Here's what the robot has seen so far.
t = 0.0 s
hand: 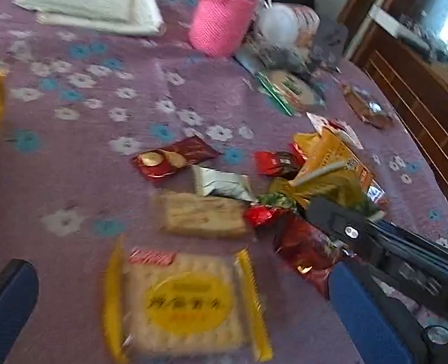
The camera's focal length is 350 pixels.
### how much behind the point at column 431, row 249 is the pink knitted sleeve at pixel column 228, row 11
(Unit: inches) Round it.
Around 9 inches

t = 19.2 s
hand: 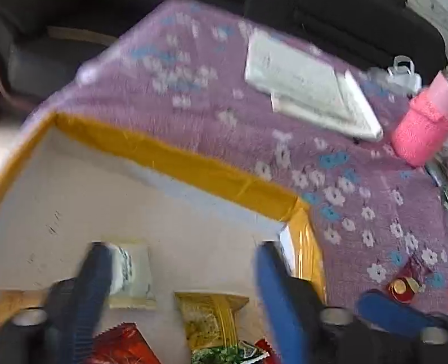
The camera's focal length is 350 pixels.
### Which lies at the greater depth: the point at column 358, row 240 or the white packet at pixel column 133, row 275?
The point at column 358, row 240

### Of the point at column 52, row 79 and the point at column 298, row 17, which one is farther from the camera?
The point at column 298, row 17

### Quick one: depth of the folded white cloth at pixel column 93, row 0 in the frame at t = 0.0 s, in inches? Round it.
Around 19 inches

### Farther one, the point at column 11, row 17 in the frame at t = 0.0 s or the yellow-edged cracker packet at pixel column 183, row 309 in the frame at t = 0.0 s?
The point at column 11, row 17 in the frame at t = 0.0 s

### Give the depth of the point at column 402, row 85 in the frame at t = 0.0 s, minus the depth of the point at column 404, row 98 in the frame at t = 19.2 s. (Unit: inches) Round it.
22 inches

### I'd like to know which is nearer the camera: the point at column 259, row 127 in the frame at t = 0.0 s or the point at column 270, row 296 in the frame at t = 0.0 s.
The point at column 270, row 296 in the frame at t = 0.0 s

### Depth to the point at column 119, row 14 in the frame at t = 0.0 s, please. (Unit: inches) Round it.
Around 18 inches

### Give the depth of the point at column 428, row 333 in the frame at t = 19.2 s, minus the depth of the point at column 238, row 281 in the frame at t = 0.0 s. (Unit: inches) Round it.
-7 inches

